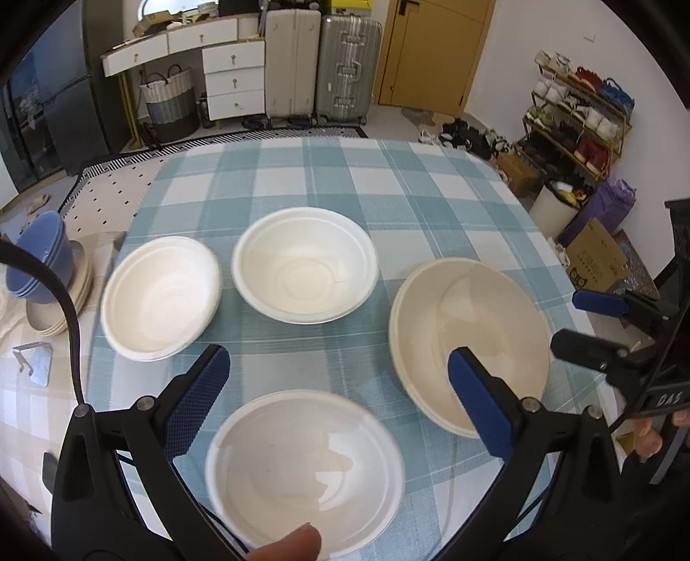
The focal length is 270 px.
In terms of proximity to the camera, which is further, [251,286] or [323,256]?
[323,256]

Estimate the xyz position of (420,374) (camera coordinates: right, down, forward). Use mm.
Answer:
(85, 109, 252)

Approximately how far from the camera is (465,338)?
299mm

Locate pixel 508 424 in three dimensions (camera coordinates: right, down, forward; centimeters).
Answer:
(5.0, 4.6, 5.6)

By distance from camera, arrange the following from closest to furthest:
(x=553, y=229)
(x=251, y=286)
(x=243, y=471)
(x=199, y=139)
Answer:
(x=243, y=471) < (x=251, y=286) < (x=553, y=229) < (x=199, y=139)

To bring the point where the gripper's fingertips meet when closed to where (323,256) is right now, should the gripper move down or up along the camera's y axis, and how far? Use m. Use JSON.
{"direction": "up", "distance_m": 0.051}

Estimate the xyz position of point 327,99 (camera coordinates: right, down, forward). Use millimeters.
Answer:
(-83, -1219, 1621)

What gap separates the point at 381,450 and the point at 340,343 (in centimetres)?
12.5

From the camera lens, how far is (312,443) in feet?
0.668

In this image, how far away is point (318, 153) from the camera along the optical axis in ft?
1.674

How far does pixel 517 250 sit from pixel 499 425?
18.16 inches

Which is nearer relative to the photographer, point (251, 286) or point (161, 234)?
point (251, 286)

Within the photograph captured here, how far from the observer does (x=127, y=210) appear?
107.8cm

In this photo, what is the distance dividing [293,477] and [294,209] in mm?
300

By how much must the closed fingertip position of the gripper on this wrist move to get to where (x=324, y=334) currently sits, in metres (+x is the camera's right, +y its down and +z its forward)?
(-0.016, 0.036, 0.155)

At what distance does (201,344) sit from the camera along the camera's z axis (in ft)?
0.847

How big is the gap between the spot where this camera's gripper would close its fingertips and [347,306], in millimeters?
130

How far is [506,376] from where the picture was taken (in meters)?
0.267

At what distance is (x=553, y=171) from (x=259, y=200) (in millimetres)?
2048

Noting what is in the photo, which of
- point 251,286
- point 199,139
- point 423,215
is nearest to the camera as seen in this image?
point 251,286

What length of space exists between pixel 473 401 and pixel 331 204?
37.2cm

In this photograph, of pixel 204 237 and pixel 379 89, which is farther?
pixel 379 89

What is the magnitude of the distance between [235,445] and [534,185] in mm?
2223

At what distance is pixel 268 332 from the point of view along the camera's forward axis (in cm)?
27.9

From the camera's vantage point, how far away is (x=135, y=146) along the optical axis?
1.514 meters

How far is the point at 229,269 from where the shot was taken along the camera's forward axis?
31.9cm

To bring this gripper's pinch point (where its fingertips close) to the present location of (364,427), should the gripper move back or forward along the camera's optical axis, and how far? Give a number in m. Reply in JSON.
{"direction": "forward", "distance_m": 0.068}
